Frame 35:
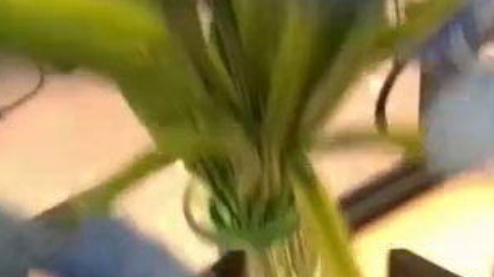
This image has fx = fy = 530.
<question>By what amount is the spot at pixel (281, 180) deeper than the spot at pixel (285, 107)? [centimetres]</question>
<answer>2.0</answer>
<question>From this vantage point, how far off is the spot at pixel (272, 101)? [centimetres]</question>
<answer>12.9</answer>
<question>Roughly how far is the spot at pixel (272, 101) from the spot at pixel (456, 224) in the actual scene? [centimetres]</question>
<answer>24.3</answer>
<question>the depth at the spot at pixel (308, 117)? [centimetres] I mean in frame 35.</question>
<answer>13.3</answer>
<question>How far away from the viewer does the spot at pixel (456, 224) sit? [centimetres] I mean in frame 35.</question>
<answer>32.6</answer>
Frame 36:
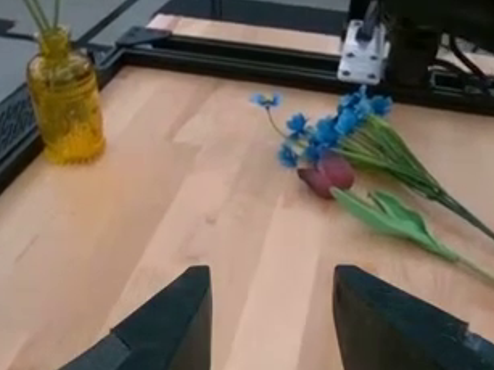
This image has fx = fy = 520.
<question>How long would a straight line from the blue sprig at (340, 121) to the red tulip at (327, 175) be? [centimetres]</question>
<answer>6.9</answer>
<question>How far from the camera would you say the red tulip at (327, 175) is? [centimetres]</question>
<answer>48.9</answer>
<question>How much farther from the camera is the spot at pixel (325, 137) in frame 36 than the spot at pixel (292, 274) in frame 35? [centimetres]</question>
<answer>33.4</answer>
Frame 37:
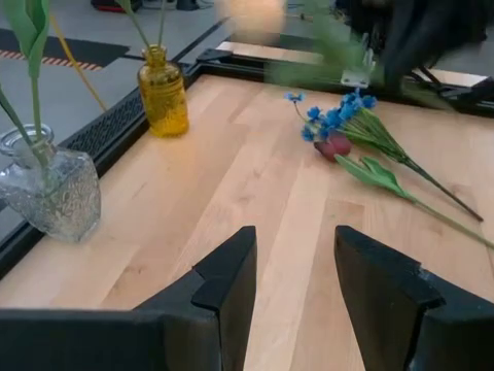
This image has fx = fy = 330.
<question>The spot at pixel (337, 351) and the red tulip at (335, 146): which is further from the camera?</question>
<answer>red tulip at (335, 146)</answer>
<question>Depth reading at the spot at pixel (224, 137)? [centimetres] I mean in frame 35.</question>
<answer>13.6</answer>
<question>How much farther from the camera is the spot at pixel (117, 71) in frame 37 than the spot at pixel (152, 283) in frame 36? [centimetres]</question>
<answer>225.0</answer>
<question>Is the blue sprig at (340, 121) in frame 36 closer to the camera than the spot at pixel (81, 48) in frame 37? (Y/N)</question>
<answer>Y</answer>
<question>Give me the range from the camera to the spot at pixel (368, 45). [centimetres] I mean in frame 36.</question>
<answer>70.2</answer>
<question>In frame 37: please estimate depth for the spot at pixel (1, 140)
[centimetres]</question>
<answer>31.6</answer>
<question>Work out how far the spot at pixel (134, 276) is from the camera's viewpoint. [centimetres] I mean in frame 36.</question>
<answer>40.9</answer>
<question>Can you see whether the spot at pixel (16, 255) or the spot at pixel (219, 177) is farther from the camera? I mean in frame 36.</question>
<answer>spot at pixel (219, 177)</answer>
